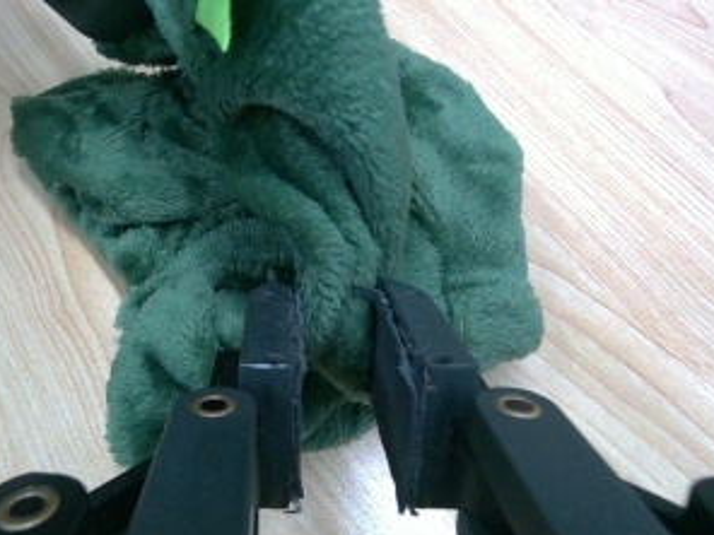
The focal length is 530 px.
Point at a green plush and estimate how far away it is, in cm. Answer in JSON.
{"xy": [302, 160], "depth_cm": 10.0}
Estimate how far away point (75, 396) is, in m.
0.151
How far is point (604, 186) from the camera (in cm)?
19.1
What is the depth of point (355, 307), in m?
0.097
